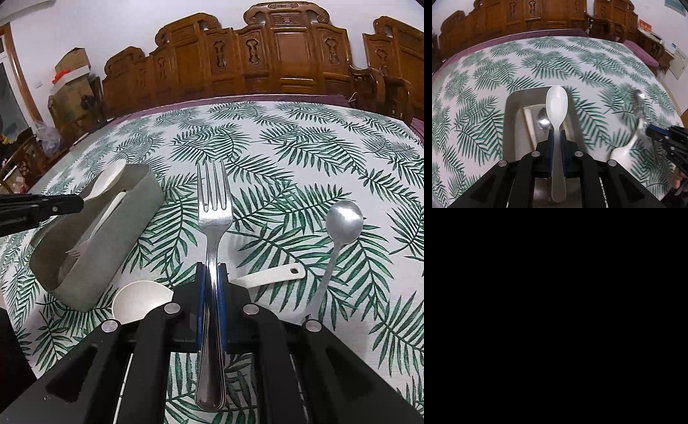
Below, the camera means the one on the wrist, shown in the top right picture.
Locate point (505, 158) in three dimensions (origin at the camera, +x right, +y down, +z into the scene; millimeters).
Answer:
(-80, 81, 132)

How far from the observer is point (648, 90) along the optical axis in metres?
0.307

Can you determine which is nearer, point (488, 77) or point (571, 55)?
point (488, 77)

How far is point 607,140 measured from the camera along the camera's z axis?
19.9 centimetres

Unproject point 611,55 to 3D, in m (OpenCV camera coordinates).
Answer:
(0.247, -0.232, 0.430)

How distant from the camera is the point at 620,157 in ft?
0.565

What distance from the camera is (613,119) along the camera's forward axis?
22.9cm

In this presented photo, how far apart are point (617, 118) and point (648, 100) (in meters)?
0.177

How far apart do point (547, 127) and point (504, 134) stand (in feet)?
0.276

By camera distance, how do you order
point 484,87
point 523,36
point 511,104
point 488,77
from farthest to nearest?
point 523,36 → point 488,77 → point 484,87 → point 511,104

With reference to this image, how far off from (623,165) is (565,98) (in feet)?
0.590

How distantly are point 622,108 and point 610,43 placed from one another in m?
0.510

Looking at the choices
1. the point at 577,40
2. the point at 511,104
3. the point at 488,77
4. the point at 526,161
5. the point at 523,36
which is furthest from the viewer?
the point at 523,36

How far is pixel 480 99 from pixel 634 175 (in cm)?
43.2

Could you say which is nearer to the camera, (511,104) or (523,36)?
(511,104)

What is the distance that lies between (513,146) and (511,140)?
1.8cm

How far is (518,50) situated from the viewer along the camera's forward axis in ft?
1.330

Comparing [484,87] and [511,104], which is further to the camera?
[484,87]

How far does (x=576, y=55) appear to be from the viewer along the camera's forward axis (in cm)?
38.7

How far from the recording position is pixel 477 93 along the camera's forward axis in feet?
0.851

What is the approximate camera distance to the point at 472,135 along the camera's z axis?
0.605 feet

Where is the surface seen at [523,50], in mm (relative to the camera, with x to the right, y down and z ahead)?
(-154, -230, 403)

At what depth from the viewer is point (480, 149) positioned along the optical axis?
0.169 metres
